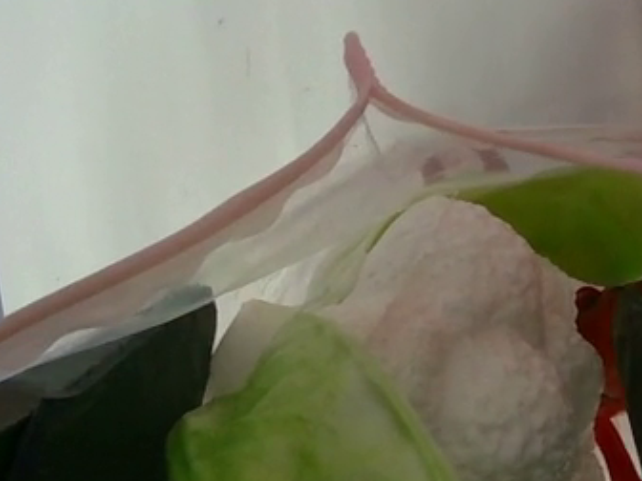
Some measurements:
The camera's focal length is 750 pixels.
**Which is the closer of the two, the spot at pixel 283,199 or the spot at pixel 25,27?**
the spot at pixel 283,199

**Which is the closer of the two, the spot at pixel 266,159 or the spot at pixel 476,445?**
the spot at pixel 476,445

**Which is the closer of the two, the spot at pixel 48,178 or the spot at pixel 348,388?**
the spot at pixel 348,388

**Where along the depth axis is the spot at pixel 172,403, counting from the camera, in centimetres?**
13.2 cm

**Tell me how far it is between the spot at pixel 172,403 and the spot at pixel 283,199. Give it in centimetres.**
29.2 cm

